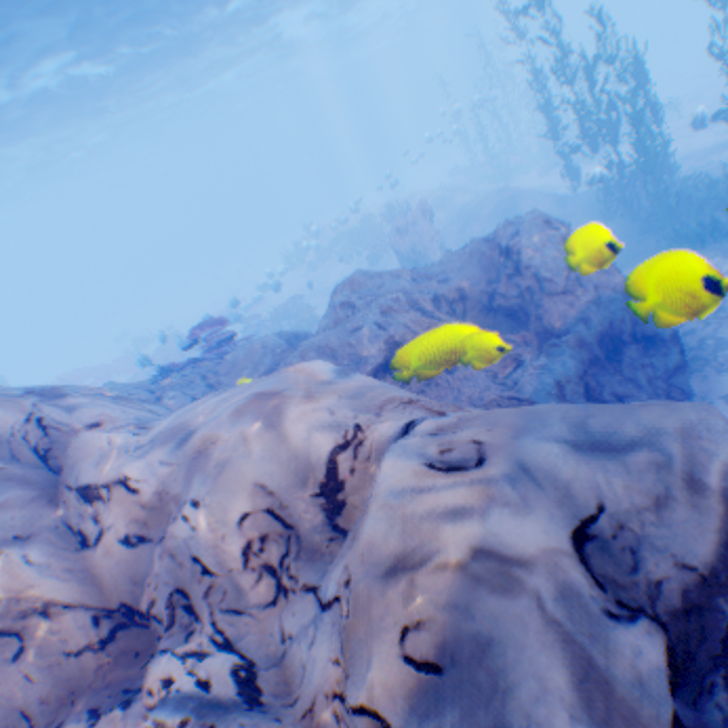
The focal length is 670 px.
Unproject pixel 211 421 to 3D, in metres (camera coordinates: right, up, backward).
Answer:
(-1.10, -0.44, -5.03)

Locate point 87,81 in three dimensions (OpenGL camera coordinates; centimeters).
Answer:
(-1228, 1263, -3210)

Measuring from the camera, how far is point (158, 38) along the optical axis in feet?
101

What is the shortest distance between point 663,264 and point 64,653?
5.12 meters

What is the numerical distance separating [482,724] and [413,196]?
105 feet

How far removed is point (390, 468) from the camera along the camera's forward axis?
3395 millimetres

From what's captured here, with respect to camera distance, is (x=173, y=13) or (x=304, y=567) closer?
(x=304, y=567)

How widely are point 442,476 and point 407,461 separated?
0.24 m

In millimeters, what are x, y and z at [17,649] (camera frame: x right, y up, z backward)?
(-2441, -2045, -4928)

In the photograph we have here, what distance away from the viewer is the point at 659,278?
15.6 ft

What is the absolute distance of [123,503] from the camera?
516cm

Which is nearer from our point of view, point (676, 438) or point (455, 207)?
point (676, 438)

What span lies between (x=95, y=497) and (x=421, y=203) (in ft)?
62.8

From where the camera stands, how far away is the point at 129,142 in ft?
185

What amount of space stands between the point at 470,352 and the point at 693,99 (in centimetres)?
3707

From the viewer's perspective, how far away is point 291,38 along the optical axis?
4499cm

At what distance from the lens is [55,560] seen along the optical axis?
5136mm

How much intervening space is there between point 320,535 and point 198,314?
4226 centimetres

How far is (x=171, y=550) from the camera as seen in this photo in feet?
15.2

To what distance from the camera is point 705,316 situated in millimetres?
10504

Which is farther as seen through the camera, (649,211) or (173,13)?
(173,13)

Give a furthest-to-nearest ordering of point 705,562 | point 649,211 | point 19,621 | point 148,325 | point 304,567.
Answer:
point 148,325 → point 649,211 → point 19,621 → point 304,567 → point 705,562

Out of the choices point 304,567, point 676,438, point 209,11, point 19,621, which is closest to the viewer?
point 676,438
